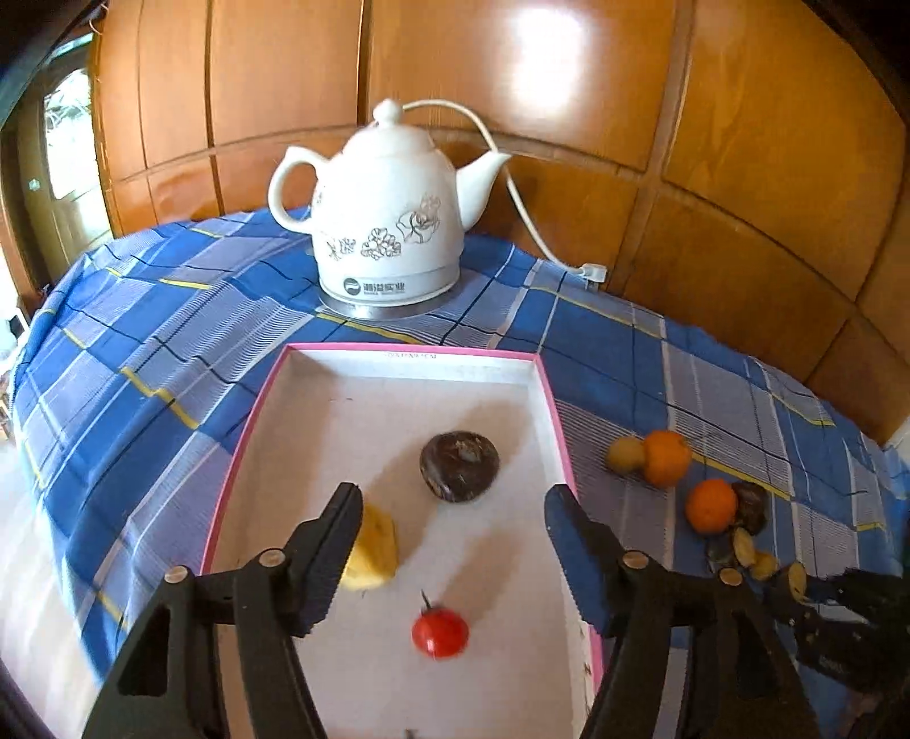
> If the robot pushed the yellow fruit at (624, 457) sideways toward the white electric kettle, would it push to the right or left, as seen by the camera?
left
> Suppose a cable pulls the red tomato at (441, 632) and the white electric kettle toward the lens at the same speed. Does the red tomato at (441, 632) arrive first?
yes
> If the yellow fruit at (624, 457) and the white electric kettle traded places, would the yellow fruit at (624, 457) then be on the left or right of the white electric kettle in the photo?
left
